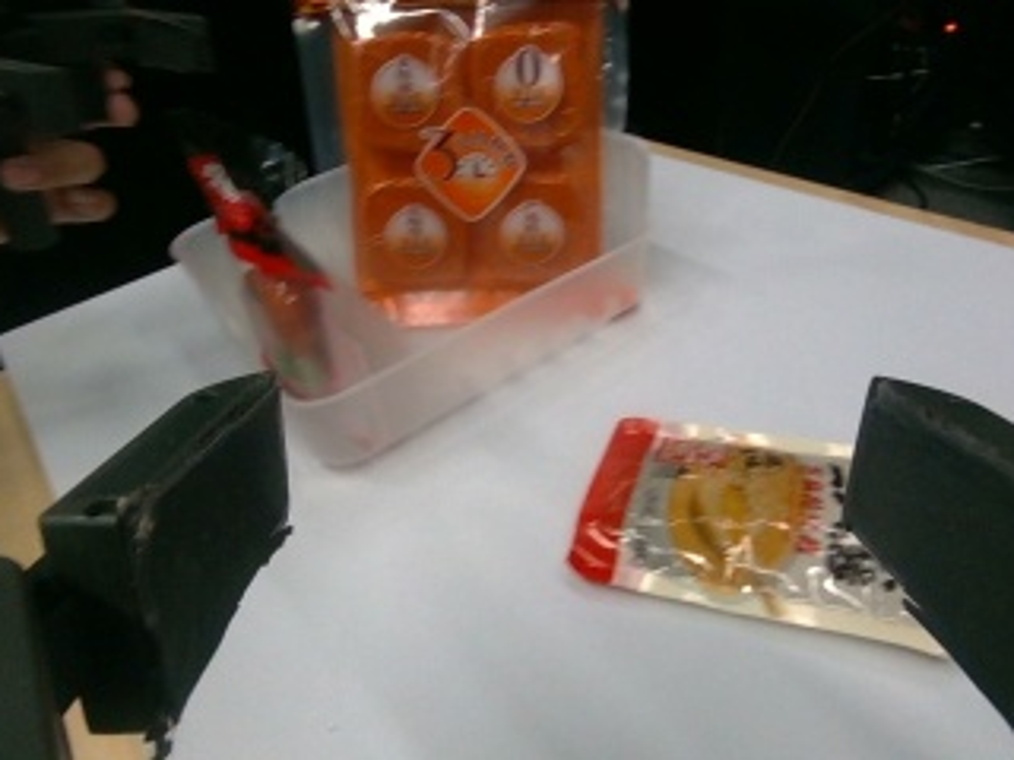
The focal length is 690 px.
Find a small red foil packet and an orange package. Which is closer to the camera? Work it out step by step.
Small red foil packet: at (714, 530), depth ≈ 26.0 cm
Orange package: at (470, 99), depth ≈ 37.3 cm
Depths: 26.0 < 37.3
Closer: small red foil packet
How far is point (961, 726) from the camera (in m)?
0.208
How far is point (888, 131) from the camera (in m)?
1.661
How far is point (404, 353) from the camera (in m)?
0.331
